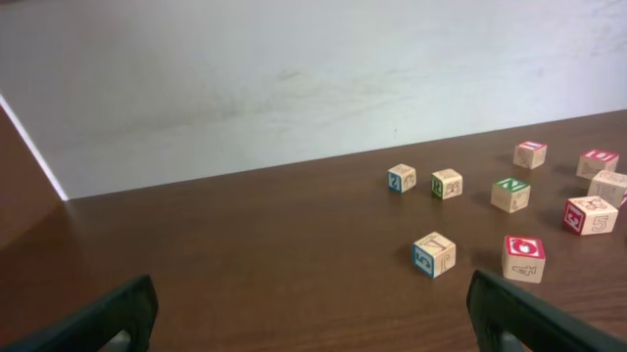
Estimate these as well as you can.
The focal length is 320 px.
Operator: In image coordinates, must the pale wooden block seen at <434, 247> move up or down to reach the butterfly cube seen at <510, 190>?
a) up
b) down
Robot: a)
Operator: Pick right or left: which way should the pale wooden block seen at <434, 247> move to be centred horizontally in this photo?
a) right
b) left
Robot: b)
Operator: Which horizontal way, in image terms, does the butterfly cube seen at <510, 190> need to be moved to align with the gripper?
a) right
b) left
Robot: b)
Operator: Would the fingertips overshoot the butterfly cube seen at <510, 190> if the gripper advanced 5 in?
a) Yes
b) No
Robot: b)
